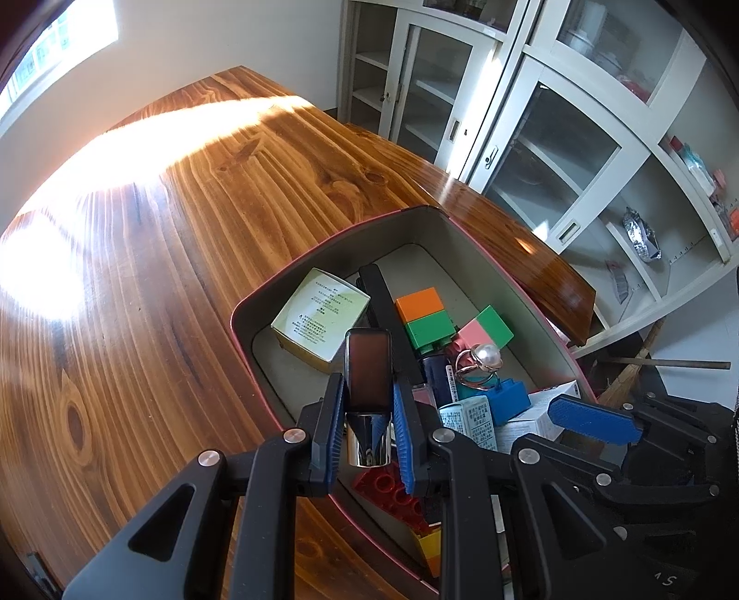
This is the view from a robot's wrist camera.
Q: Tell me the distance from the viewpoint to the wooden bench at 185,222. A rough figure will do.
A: ~25cm.
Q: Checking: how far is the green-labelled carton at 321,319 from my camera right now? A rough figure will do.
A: ~17cm.
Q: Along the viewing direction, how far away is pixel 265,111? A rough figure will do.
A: ~34cm.
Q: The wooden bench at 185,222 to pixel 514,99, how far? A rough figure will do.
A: ~88cm.
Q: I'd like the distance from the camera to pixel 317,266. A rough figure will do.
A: ~19cm.
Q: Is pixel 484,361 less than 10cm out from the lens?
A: No.
